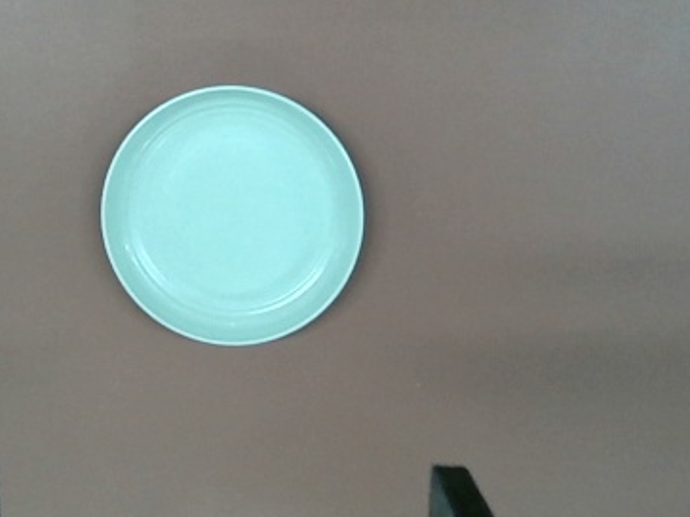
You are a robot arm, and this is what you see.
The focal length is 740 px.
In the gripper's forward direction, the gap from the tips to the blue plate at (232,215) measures 412mm.
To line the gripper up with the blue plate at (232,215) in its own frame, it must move 11mm up.
